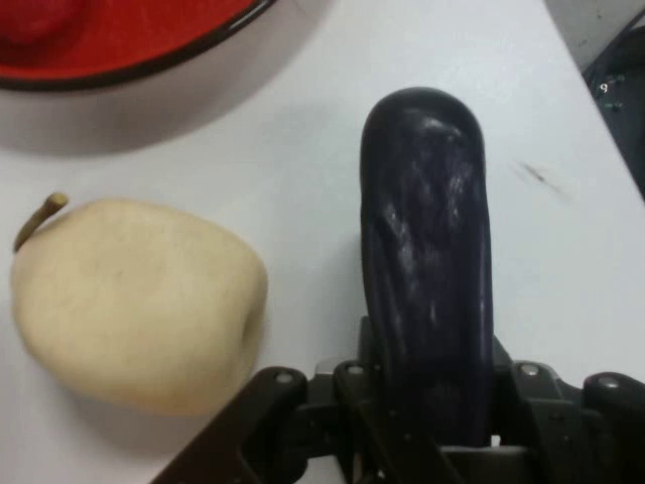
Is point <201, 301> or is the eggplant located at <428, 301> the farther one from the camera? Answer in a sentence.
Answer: Of point <201, 301> and the eggplant located at <428, 301>, the one with the larger depth is point <201, 301>.
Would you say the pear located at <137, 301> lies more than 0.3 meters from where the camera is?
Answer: No.
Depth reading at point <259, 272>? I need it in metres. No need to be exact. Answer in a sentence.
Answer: From where the picture was taken, point <259, 272> is about 0.21 meters away.
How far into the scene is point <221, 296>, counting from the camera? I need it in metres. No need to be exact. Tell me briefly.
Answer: From the lens, point <221, 296> is about 0.19 meters away.
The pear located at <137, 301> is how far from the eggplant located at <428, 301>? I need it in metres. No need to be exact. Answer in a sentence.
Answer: Going straight from the eggplant located at <428, 301> to the pear located at <137, 301> covers 0.09 meters.
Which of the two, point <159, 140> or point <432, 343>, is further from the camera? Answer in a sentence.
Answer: Between point <159, 140> and point <432, 343>, the object deeper in the scene is point <159, 140>.
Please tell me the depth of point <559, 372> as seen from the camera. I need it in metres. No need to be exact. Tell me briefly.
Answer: The range from the camera to point <559, 372> is 0.23 meters.
